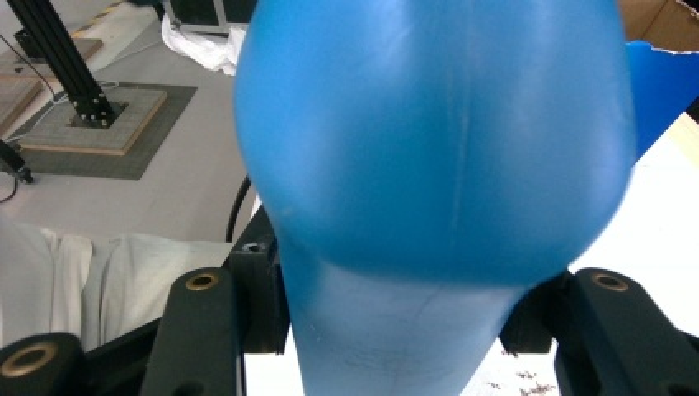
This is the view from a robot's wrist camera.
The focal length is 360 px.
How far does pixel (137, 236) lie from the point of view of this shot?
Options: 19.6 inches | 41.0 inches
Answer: 19.6 inches
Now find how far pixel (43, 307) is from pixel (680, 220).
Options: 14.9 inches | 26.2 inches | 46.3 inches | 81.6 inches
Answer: 26.2 inches
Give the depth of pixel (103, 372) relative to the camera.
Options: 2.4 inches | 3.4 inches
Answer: 2.4 inches
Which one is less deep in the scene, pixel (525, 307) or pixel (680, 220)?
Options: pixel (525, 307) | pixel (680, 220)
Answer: pixel (525, 307)
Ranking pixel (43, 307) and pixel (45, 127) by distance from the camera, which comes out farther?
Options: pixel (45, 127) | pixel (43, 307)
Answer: pixel (45, 127)
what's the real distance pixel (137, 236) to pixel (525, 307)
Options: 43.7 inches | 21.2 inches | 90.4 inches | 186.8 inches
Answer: 21.2 inches
